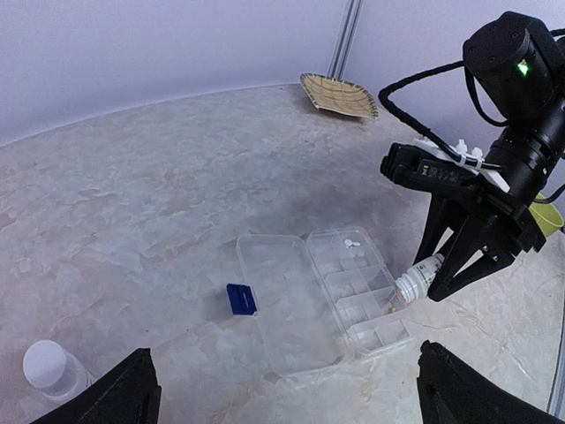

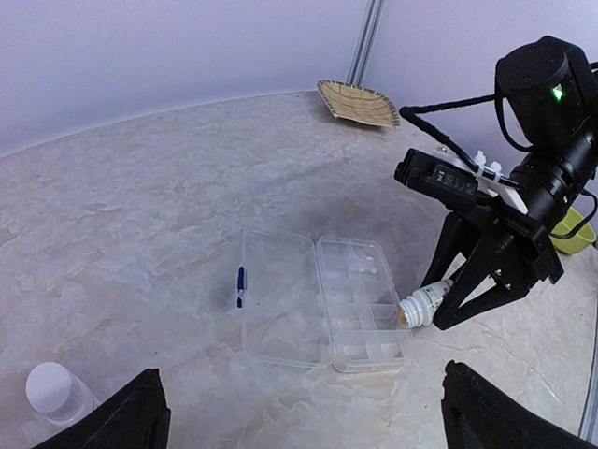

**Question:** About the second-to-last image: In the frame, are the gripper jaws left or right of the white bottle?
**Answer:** left

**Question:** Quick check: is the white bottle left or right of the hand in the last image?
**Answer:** right

